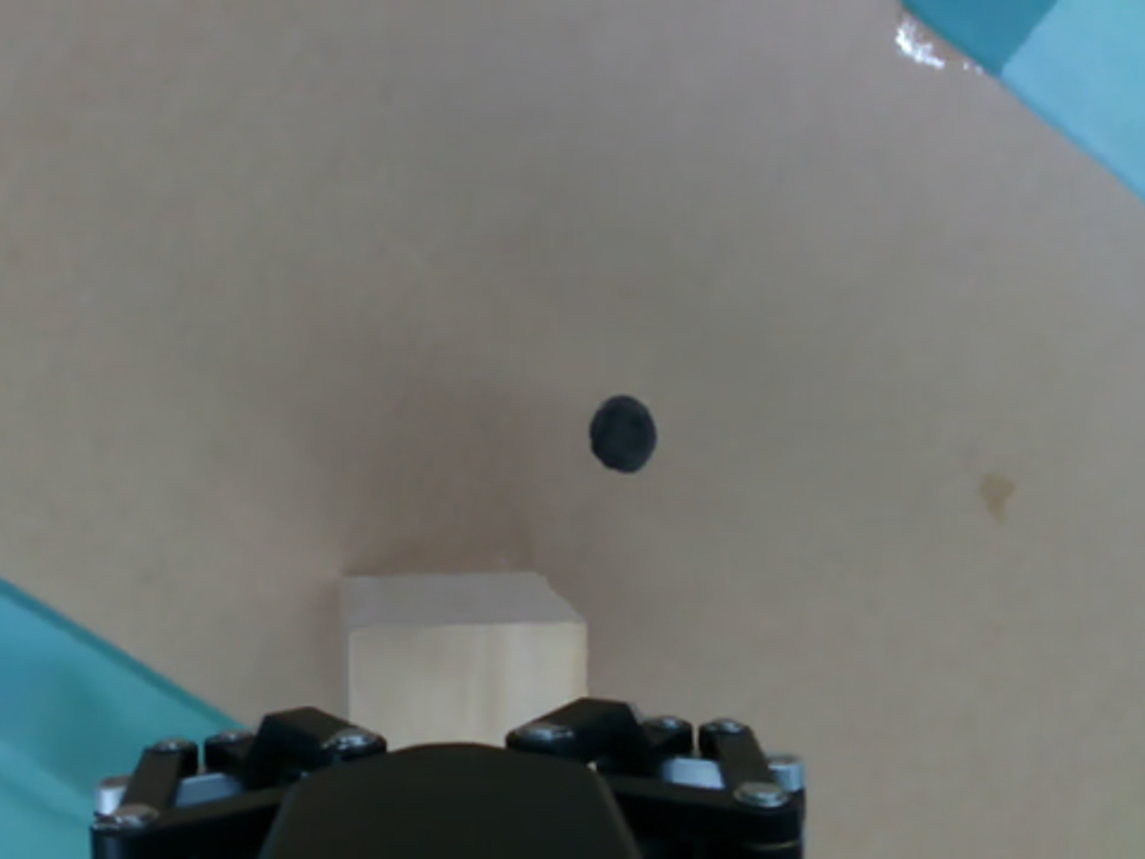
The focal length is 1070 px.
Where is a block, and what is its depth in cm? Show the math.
Pixel: (468, 640)
Edges: (346, 662), (584, 656)
Apparent span = sqrt((584 - 346)^2 + (662 - 656)^2) = 238 px
Real span ≈ 5.8 cm
Depth = focal length * real span / apparent span = 1070 * 5.8 / 238 = 26.1 cm
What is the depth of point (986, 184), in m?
0.33
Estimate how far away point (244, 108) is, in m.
0.30
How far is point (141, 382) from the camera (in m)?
0.30
